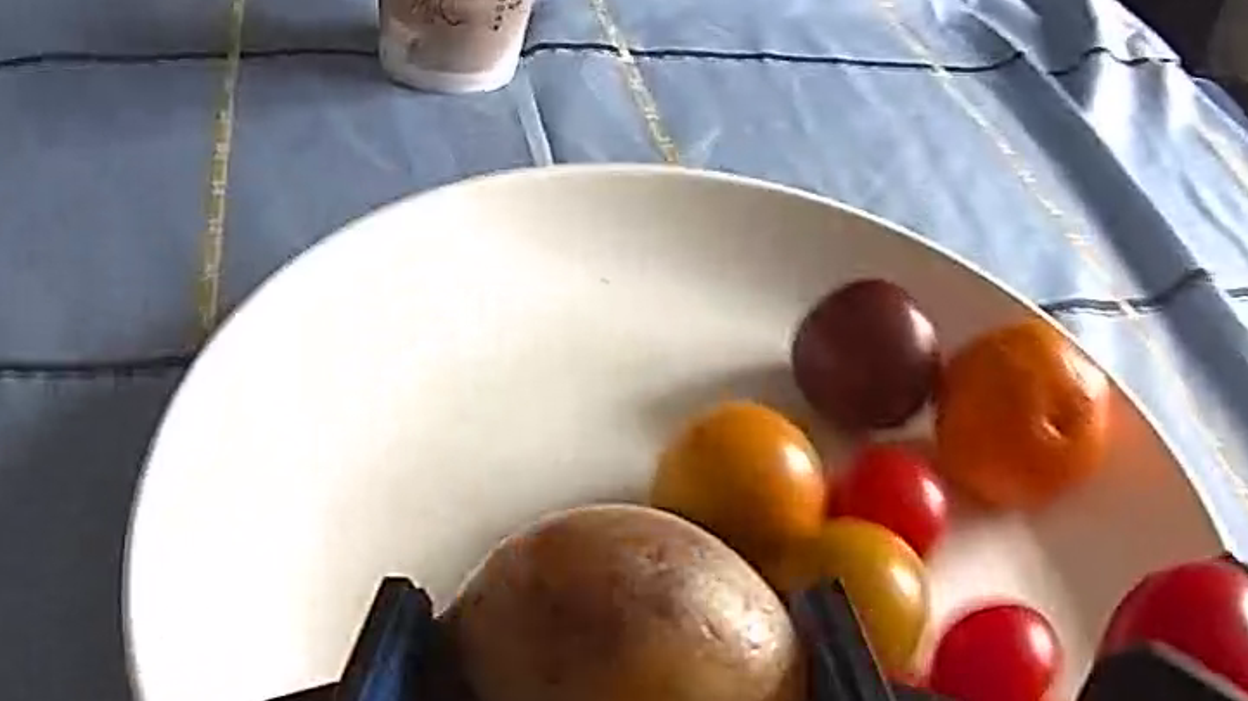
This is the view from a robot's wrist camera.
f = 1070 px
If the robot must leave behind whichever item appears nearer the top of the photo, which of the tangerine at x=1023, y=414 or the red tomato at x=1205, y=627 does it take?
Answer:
the red tomato
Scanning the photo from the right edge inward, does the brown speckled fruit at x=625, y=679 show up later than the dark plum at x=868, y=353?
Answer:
yes
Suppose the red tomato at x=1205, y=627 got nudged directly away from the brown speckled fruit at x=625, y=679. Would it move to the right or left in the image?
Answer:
right
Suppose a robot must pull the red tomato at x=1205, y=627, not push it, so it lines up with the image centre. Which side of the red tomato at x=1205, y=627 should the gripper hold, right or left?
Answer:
left
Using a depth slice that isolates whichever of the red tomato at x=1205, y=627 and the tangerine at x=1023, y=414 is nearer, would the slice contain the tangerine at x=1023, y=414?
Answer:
no
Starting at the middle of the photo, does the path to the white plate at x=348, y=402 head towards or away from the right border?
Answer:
away from
